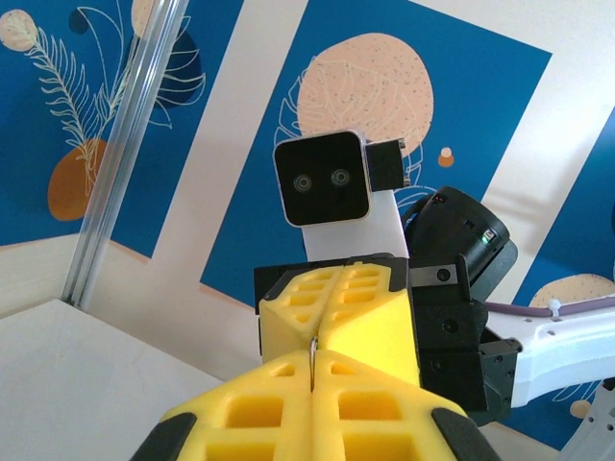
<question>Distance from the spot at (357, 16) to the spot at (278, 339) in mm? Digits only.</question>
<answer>678</answer>
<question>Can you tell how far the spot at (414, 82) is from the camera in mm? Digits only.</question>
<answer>647</answer>
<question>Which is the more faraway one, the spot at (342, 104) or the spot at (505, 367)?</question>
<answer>spot at (342, 104)</answer>
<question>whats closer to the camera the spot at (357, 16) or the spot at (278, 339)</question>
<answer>spot at (278, 339)</answer>
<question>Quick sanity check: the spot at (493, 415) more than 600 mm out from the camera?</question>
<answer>no</answer>
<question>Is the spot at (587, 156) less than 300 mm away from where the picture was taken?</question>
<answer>no</answer>
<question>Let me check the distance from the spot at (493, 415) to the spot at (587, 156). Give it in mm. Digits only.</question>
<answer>560</answer>
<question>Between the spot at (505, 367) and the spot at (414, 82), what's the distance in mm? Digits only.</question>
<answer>526</answer>
